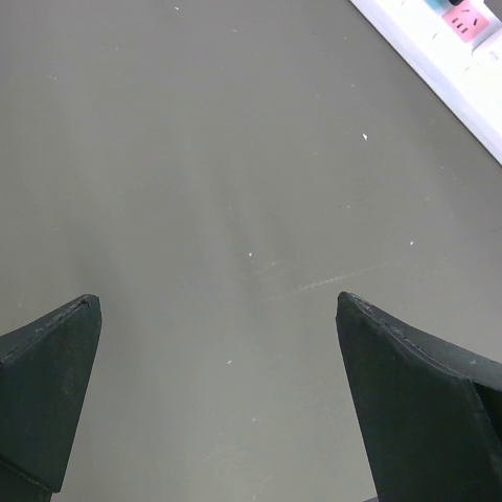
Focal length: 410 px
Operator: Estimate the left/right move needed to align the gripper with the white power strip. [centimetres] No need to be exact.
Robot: Lining my fingers up with the white power strip takes a sideways move of 25 cm right.
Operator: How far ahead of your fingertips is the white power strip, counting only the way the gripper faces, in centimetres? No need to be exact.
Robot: Only counting the approach direction, the white power strip is forward of the fingertip plane by 25 cm.
